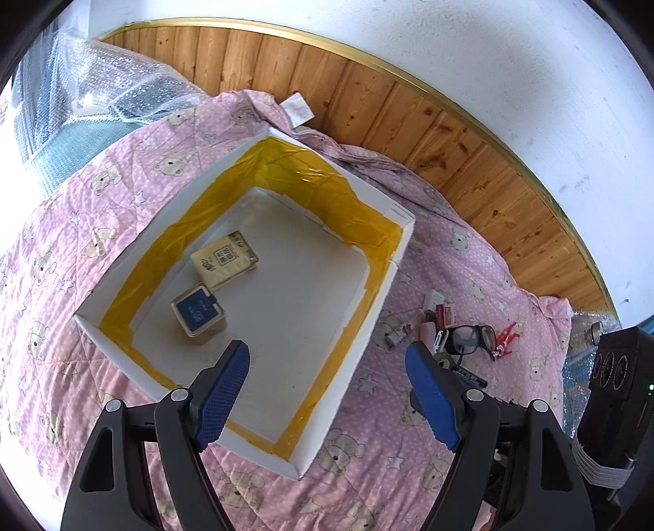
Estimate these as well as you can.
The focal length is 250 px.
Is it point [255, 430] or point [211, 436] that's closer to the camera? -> Point [211, 436].
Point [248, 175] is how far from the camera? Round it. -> 32 centimetres.
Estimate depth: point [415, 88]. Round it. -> 31 centimetres.
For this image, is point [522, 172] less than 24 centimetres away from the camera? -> No.
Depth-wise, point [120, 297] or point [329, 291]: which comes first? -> Point [120, 297].
